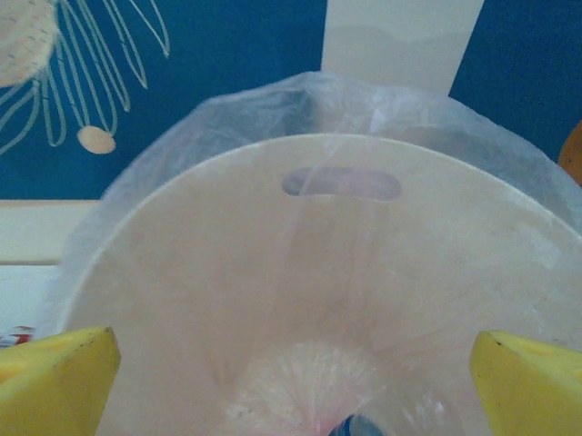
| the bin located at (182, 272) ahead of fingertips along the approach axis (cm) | 13.0 |
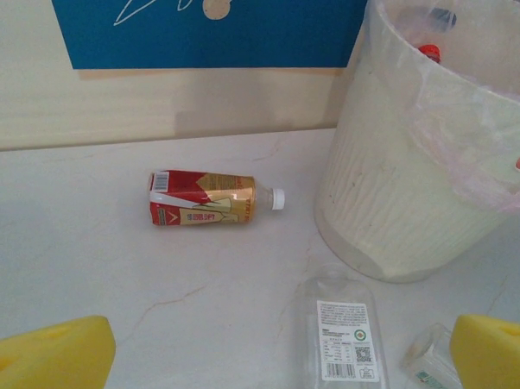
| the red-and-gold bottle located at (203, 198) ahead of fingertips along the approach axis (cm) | 32.9 |
